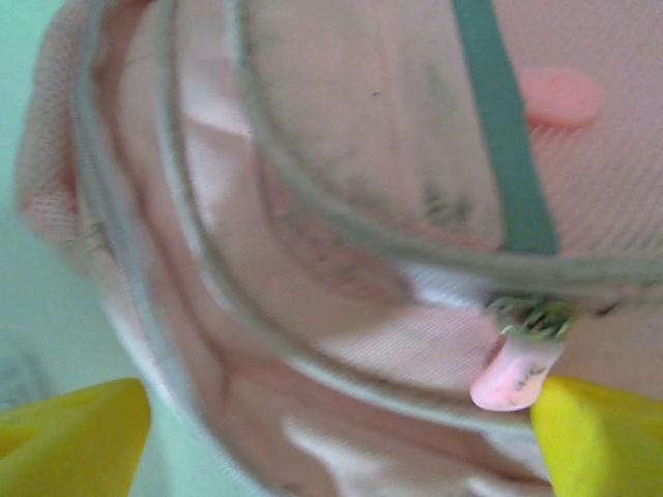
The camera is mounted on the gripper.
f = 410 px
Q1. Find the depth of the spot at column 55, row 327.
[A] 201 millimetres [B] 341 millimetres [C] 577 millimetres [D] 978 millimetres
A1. [A]

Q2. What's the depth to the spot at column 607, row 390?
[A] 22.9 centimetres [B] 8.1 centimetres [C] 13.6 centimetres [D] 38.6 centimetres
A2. [B]

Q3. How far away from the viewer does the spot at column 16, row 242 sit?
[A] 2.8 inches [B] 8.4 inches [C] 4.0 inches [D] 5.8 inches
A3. [B]

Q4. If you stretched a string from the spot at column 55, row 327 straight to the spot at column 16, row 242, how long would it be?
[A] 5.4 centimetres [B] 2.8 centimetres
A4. [A]

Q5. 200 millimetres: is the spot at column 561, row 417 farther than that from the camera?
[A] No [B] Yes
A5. [A]

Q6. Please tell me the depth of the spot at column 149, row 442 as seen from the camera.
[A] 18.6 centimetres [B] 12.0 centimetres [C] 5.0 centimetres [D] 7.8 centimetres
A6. [A]

